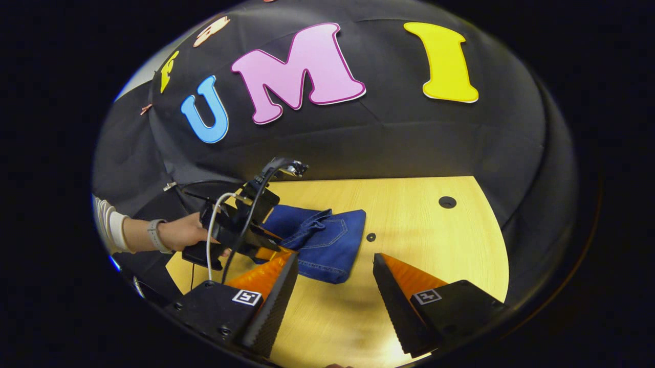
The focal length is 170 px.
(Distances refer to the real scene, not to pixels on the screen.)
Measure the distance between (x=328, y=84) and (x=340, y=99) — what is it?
5.7 cm

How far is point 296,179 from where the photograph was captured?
708 mm

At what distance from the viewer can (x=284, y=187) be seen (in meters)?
0.715

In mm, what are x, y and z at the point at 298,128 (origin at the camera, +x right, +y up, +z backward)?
(-91, 207, -461)

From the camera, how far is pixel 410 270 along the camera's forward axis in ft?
0.329

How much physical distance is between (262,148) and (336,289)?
0.559m

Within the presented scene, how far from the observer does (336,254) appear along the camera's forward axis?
30.0cm

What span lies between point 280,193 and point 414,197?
52.1cm

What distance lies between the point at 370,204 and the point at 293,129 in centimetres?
35.0

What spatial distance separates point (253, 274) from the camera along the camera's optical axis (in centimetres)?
9.7

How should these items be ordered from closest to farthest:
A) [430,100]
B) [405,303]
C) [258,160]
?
1. [405,303]
2. [430,100]
3. [258,160]

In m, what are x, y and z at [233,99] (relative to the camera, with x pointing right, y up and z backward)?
(-0.326, 0.342, -0.411)

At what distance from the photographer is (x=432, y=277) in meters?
0.083

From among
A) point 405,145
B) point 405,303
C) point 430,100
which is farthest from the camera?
point 405,145

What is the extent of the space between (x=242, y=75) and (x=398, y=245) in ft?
2.260

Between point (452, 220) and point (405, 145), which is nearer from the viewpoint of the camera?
point (452, 220)

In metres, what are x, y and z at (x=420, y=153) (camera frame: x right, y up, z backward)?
(0.265, 0.113, -0.412)

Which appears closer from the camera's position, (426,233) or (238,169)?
(426,233)

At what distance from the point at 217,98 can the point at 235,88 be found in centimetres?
10.7

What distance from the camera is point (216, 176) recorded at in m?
0.829

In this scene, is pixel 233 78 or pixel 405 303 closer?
pixel 405 303

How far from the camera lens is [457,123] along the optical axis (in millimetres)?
293

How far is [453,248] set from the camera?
252 millimetres
